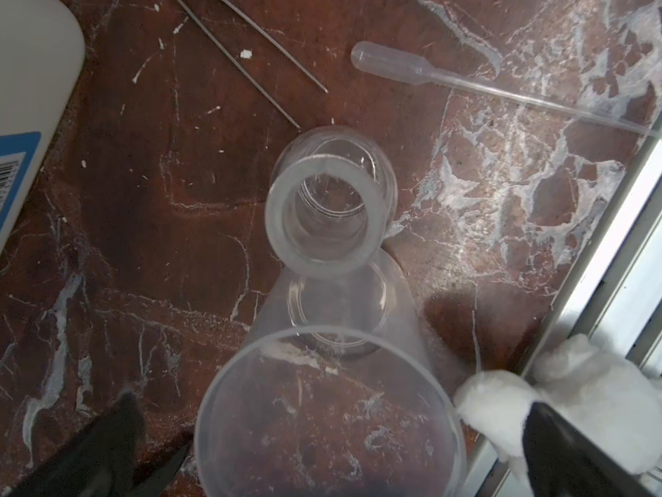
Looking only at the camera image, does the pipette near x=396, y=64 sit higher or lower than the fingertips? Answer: higher
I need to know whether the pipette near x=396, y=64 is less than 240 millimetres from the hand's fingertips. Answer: yes
